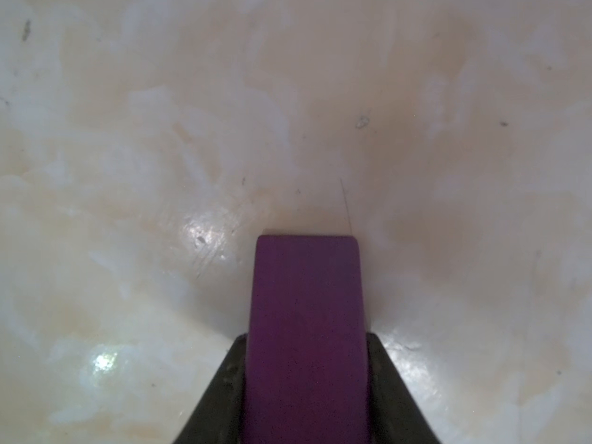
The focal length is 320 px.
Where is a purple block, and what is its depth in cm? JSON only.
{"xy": [306, 426], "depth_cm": 7.0}
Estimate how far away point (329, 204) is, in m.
0.090
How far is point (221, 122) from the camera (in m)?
0.087
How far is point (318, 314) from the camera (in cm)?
8.0
